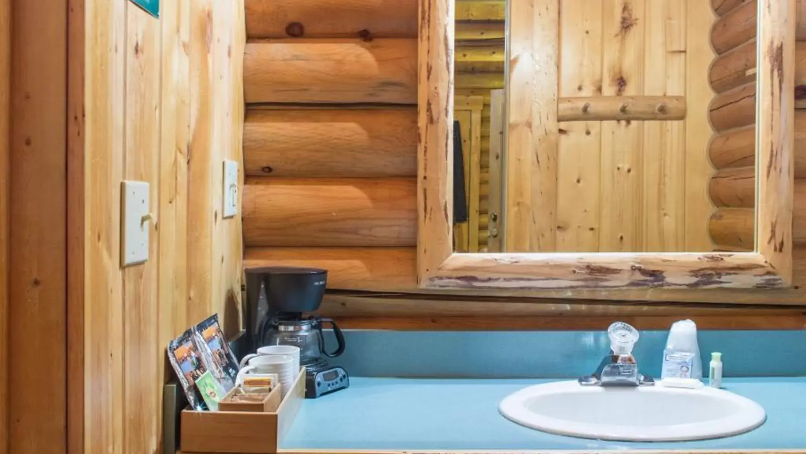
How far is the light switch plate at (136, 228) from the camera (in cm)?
115.2
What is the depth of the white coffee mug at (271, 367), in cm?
151.5
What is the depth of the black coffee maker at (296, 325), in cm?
172.1
